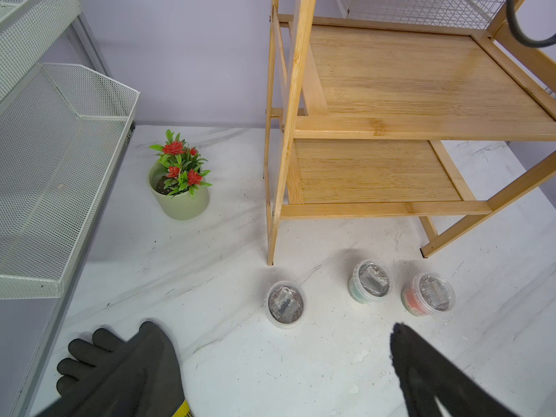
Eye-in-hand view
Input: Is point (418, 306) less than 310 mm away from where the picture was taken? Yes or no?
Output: No.
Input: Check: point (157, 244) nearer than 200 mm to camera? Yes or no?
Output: No.
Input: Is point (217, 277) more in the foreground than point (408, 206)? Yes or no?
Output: No.
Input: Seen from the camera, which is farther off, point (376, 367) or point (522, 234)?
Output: Point (522, 234) is the farther one.
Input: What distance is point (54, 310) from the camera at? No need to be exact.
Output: That's 409 mm.
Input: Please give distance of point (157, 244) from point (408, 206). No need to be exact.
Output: They're about 462 mm apart.
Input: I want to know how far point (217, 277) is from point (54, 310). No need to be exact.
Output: ~275 mm
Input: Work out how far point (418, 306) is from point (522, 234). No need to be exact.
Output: Looks like 393 mm.
